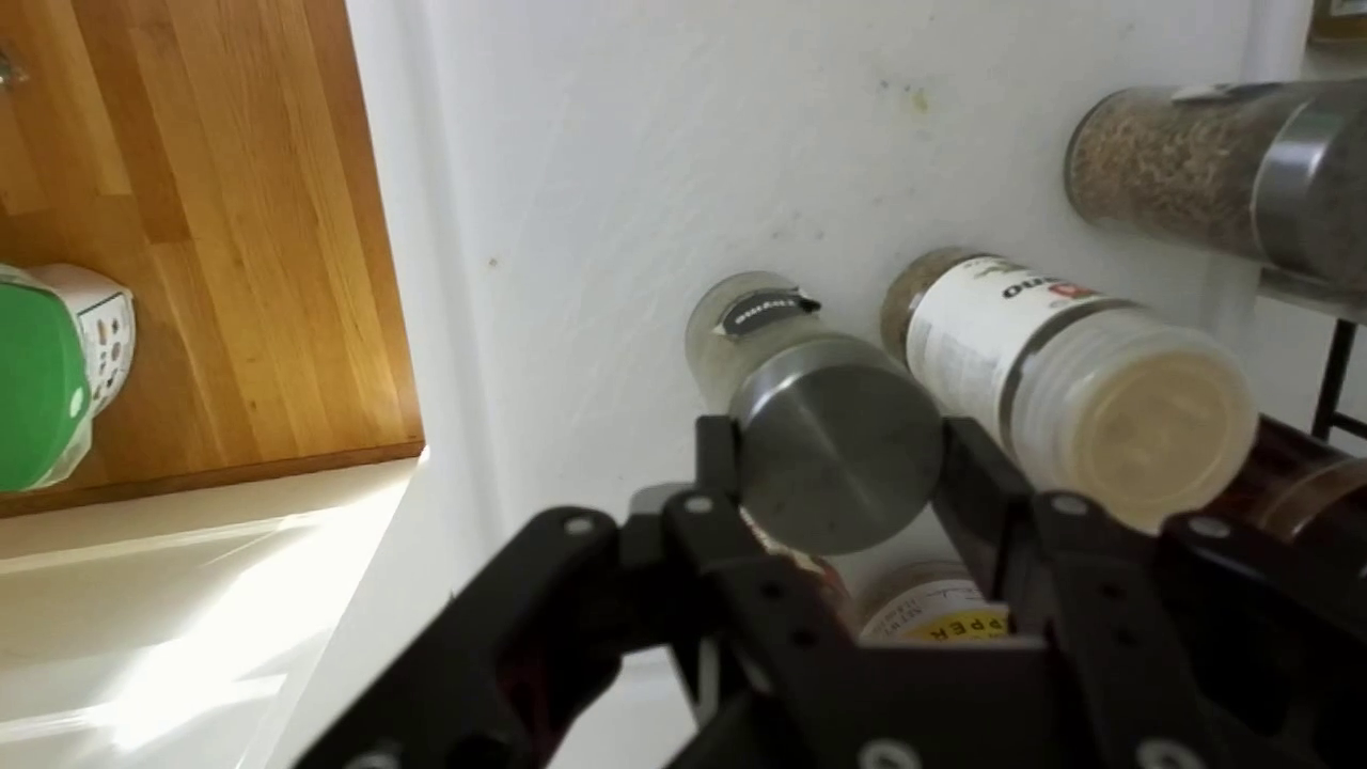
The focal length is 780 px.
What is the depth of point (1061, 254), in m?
0.254
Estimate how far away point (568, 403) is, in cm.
25.2
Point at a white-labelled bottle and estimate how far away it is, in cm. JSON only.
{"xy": [1052, 369], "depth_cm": 16.6}
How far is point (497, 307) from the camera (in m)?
0.240
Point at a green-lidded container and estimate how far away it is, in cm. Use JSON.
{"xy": [42, 378], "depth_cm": 96.1}
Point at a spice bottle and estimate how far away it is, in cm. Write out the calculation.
Position in the image: (818, 418)
Edges: (741, 435), (906, 371)
Apparent size = √((906 - 741)² + (435 - 371)²) = 177 px
True size ≈ 3.5 cm
Depth = focal length × true size / apparent size = 780 × 3.5 / 177 = 15.4 cm
